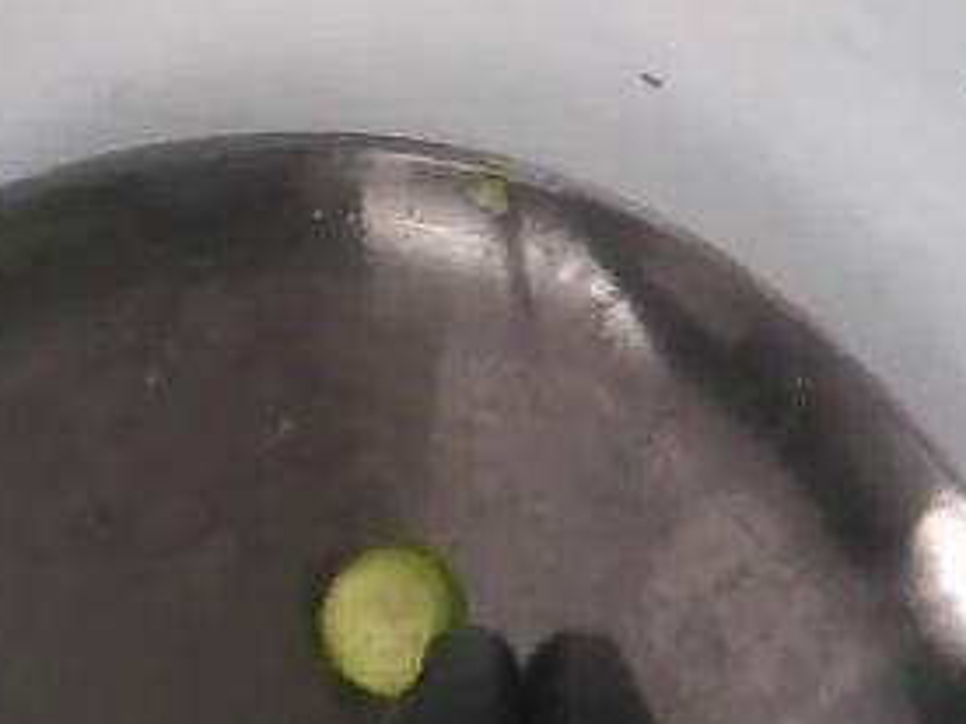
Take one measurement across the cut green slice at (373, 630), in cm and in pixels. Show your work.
Real size ~ 2.4 cm
Endpoints: (339, 680), (430, 551)
Size in pixels = sqrt((430 - 339)**2 + (680 - 551)**2) = 158 px
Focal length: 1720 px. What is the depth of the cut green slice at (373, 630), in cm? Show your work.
Distance = focal length * real size / size in pixels = 1720 * 2.4 / 158 = 26.1 cm
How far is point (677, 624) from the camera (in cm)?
29.3
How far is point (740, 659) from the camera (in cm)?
29.5
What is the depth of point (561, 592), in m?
0.28
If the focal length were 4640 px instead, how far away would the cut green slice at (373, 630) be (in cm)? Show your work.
Distance = focal length * real size / size in pixels = 4640 * 2.4 / 158 = 70.5 cm
